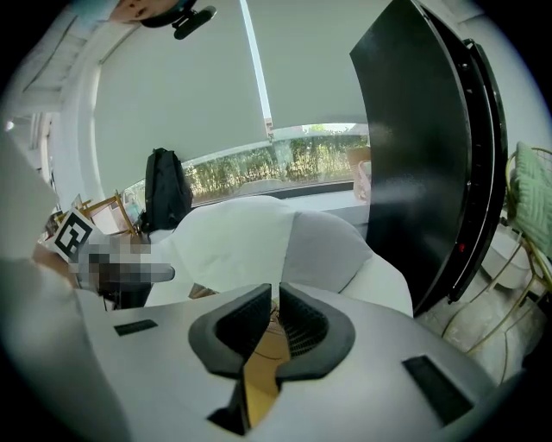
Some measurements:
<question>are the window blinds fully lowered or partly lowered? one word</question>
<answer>partly</answer>
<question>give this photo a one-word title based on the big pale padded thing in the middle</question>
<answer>sofa</answer>
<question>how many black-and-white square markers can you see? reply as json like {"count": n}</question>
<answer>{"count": 1}</answer>
<question>What's the range from the camera to the point at (347, 223), in m? Round it. Leave out the unit.</question>
<answer>0.36</answer>
<question>Can you tell me whether the point at (296, 220) or the backpack at pixel (165, 199) is closer to the camera?</question>
<answer>point at (296, 220)</answer>
<question>Seen from the camera, which is farther off, the point at (255, 104) or the point at (331, 188)?</question>
<answer>point at (331, 188)</answer>
<question>Camera-to-point at (159, 186) range, in m? Round it. Leave out the unit.</question>
<answer>0.61</answer>
